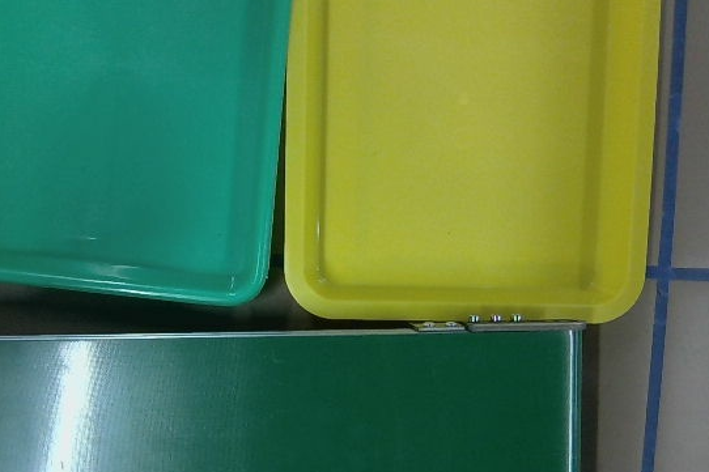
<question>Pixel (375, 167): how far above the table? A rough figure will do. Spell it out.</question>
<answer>zero inches</answer>
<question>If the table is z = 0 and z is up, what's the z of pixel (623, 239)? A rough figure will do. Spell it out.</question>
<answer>one inch</answer>
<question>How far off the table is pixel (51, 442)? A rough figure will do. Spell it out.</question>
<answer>three inches</answer>
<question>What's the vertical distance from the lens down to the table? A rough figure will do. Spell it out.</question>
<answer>eighteen inches</answer>
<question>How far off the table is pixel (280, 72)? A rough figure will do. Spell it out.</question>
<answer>one inch</answer>
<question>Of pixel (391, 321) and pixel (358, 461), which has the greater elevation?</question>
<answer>pixel (358, 461)</answer>
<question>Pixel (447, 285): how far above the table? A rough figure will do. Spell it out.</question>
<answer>zero inches</answer>
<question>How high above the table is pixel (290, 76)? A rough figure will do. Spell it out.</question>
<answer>one inch</answer>
